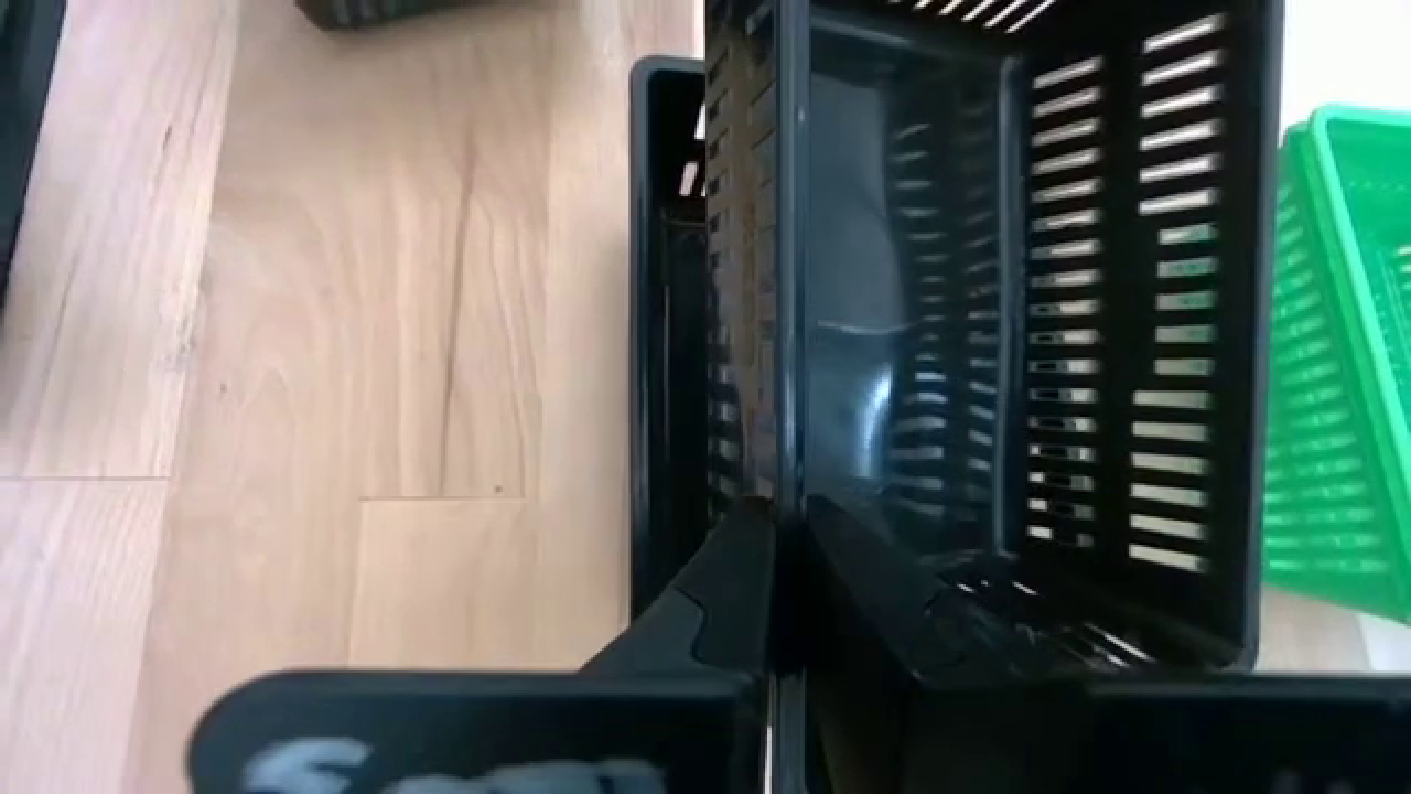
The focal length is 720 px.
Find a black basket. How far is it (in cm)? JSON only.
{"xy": [982, 305], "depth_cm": 17.8}
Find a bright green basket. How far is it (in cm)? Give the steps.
Location: (1339, 345)
Edge pixels: (1337, 109), (1337, 601)
Size in the image = 601 - 109 = 492 px
Physical size ≈ 14.4 cm
Depth = focal length × physical size / size in the image = 720 × 14.4 / 492 = 21.1 cm
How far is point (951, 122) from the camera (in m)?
0.175
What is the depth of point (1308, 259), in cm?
20.4
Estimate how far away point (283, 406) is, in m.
0.190
